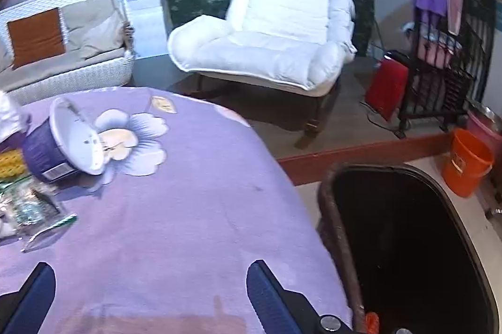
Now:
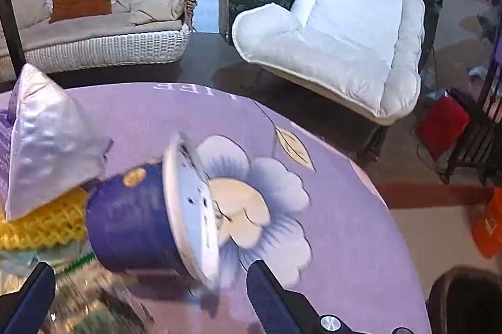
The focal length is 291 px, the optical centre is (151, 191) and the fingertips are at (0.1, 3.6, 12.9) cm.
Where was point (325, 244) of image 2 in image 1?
[177, 149]
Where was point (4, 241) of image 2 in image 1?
out of view
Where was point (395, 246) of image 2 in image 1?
[244, 146]
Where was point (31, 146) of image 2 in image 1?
out of view
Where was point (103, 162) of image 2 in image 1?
[26, 124]
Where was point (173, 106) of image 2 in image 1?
[86, 100]
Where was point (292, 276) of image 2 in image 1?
[151, 169]
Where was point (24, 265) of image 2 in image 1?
out of view
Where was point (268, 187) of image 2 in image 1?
[138, 127]
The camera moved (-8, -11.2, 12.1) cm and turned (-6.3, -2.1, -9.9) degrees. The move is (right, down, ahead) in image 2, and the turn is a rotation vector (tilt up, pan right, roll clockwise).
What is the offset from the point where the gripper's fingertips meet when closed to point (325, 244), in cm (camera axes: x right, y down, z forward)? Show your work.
Match in image 1: (177, 149)
Lens distortion: too large to triangulate
Estimated depth ≈ 18.6 cm
Right of the camera ≈ 13.0 cm
Down from the camera ≈ 4.0 cm
From the fingertips = (right, down, depth) - fingertips = (13.0, 4.0, 18.6) - (0.1, 3.6, 12.9) = (12.9, 0.4, 5.7) cm
Between the fingers? no
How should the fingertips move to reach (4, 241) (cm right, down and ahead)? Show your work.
Match in image 1: out of view, so can't triangulate
Estimated depth ≈ 15.9 cm
Right of the camera ≈ -8.9 cm
Down from the camera ≈ 3.1 cm
From the fingertips = (right, down, depth) - fingertips = (-8.9, 3.1, 15.9) - (0.1, 3.6, 12.9) = (-9.0, -0.5, 3.0) cm
Between the fingers? no
